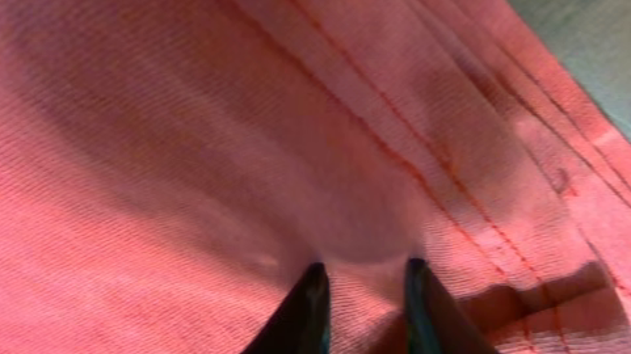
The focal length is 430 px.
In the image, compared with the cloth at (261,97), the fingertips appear lower.
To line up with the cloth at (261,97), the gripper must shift left.
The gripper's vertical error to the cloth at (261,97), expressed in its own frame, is 47 mm up.
